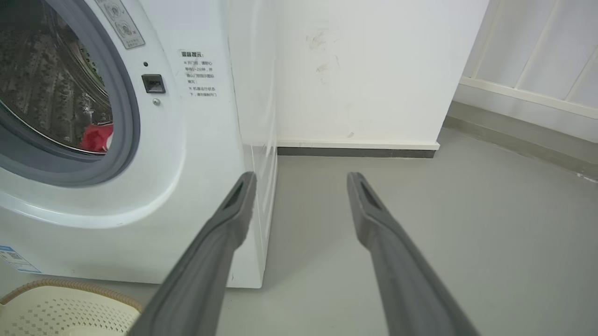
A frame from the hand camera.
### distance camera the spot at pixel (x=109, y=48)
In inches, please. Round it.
That's 10in.

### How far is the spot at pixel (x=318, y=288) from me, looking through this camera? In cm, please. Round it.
It's about 55cm away.

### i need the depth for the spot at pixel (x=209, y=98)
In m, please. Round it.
Somewhere near 0.26m.

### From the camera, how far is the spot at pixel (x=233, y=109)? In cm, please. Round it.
Looks like 27cm.

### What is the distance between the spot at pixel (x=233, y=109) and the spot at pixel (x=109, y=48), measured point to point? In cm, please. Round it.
About 15cm apart.

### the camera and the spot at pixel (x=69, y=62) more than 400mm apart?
Yes.

